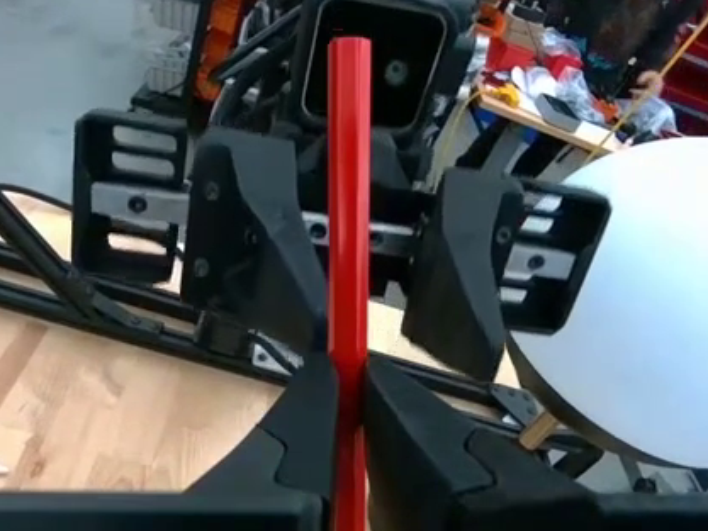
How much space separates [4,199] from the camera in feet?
1.477

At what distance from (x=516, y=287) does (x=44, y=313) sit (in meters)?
0.481

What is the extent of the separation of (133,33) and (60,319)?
3.250 meters

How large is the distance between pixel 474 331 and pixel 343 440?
1.79 inches

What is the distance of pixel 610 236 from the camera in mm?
319

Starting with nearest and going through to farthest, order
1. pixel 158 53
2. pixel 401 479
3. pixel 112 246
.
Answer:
pixel 401 479 < pixel 112 246 < pixel 158 53

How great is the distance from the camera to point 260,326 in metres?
0.145

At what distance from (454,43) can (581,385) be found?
216 millimetres

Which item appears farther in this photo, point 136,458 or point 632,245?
point 136,458

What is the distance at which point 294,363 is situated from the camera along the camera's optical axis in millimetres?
581

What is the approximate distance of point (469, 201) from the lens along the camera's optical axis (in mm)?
173

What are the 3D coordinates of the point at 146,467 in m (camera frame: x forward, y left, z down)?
(0.453, 0.180, 0.176)

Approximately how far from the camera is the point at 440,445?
69 mm

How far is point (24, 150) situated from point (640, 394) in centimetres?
224.7

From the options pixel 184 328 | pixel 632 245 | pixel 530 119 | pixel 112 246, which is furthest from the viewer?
pixel 530 119

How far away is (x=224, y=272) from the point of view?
0.562 ft

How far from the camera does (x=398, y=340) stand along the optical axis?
2.294 ft

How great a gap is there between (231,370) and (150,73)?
239.0 cm

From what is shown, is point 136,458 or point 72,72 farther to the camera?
point 72,72

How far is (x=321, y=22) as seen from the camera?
7.19 inches

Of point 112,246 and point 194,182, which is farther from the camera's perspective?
point 112,246

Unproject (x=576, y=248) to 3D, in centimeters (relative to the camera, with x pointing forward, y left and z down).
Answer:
(20.7, -7.9, -0.6)

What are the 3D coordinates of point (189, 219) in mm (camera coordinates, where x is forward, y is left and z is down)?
(165, 51, -14)
